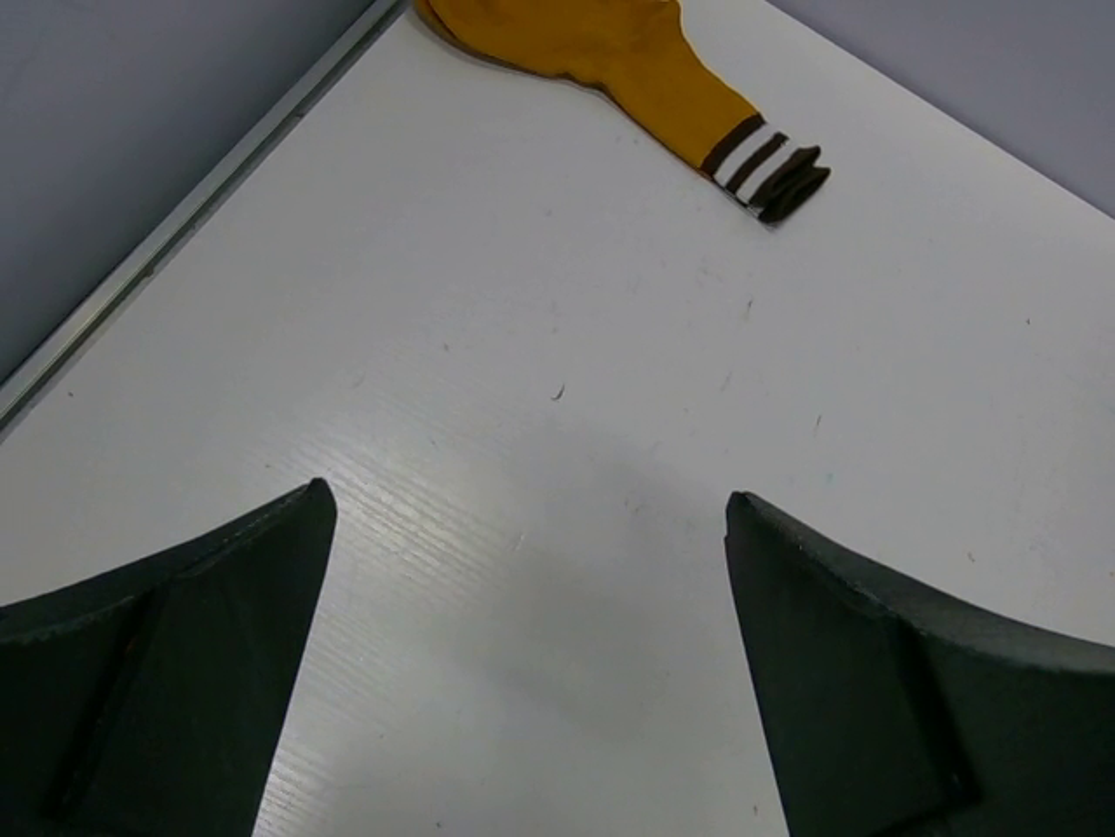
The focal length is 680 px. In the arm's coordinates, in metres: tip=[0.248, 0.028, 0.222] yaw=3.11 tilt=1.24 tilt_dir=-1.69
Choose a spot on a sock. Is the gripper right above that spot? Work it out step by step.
Sock: pixel (621, 47)
Spot straight below the gripper: (442, 597)
Error right in the image ≈ 0.096 m
Error up in the image ≈ 0.377 m
Image right, in the arm's axes = (cos(yaw), sin(yaw)) = (cos(3.11), sin(3.11)) = (-1.000, 0.032)
Image up, in the arm's axes = (-sin(yaw), cos(yaw)) = (-0.032, -1.000)
Move = error right × image right + error up × image up = 0.096 × (-1.000, 0.032) + 0.377 × (-0.032, -1.000) = (-0.108, -0.374) m
Goal = tip + move = (0.248, 0.028) + (-0.108, -0.374) = (0.140, -0.346) m
Length of the move = √((-0.108)² + (-0.374)²) = 0.389 m
Lined up (within 0.02 m)? 0.389 ≥ 0.02, so no
